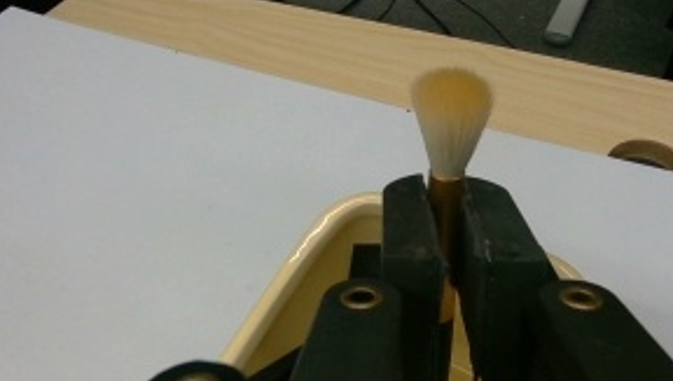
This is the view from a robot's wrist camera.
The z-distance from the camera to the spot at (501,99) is 0.34 m.
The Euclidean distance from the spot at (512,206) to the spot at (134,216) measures 0.28 m.
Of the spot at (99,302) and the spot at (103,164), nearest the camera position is the spot at (99,302).
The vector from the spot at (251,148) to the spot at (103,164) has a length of 0.10 m.
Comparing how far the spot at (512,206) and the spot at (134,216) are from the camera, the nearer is the spot at (512,206).
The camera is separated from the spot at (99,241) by 0.31 m.
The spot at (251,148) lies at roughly 0.33 m from the camera.
